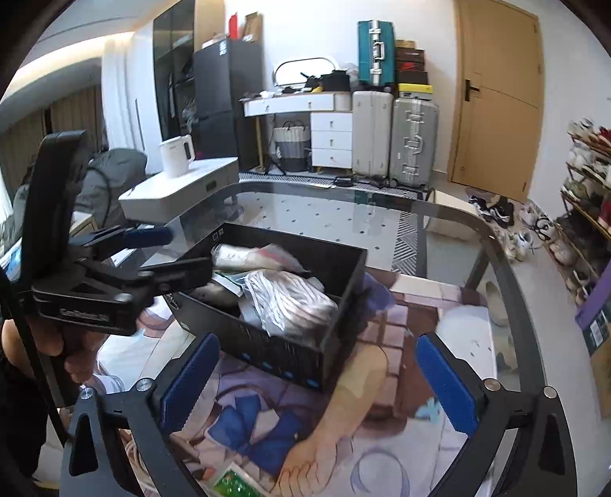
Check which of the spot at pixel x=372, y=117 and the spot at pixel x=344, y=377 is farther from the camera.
The spot at pixel x=372, y=117.
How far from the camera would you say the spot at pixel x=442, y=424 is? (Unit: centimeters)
13.7 centimeters.
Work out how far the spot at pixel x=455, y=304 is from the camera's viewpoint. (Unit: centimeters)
25.0 centimeters.
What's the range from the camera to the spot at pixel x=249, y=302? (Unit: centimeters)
22.2 centimeters.
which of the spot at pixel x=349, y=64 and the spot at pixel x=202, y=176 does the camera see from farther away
The spot at pixel x=349, y=64.
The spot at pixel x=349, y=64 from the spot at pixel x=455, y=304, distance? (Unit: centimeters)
222.6 centimeters.
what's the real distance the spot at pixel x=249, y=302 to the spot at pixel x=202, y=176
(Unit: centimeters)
109.5 centimeters.
